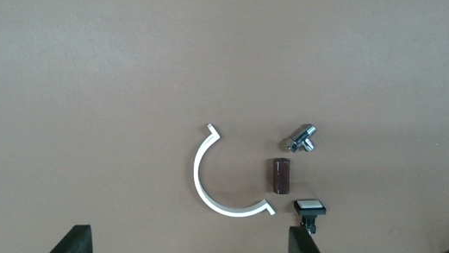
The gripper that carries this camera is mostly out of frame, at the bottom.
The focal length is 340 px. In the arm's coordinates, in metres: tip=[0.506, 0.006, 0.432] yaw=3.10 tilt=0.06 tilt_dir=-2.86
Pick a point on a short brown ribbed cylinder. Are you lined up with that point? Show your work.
Short brown ribbed cylinder: pixel (280, 162)
Going straight down, the gripper lands at: (192, 136)
Gap right in the image: about 0.155 m
Gap up in the image: about -0.048 m
Image right, in the arm's axes = (cos(yaw), sin(yaw)) = (cos(3.10), sin(3.10)) = (-0.999, 0.042)
Image up, in the arm's axes = (-sin(yaw), cos(yaw)) = (-0.042, -0.999)
Move = gap right * image right + gap up * image up = 0.155 * (-0.999, 0.042) + (-0.048) * (-0.042, -0.999) = (-0.153, 0.054) m
New position = tip + move = (0.506, 0.006) + (-0.153, 0.054) = (0.353, 0.060) m
Length of the move = sqrt((-0.153)^2 + 0.054^2) = 0.162 m
Lined up (within 0.02 m)? 0.162 >= 0.02, so no
